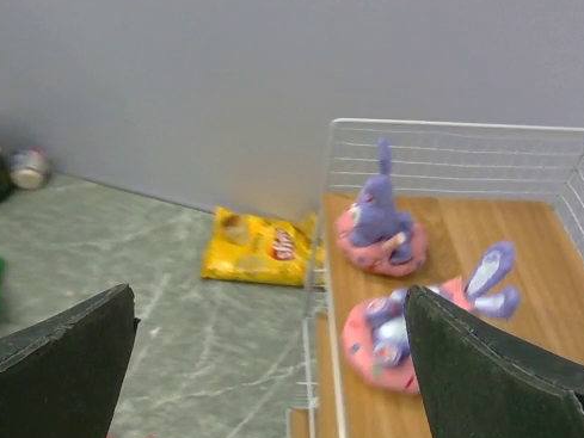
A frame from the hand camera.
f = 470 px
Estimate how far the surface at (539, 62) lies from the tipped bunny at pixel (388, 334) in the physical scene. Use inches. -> roughly 19.0 in
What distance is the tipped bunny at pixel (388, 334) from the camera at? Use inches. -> That's 10.0 in.
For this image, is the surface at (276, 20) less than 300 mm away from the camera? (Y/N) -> N
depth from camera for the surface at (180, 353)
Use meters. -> Close to 0.728 m.
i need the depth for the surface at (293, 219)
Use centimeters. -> Maybe 92.0 cm.
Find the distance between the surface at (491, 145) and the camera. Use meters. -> The surface at (491, 145) sits about 0.355 m away.
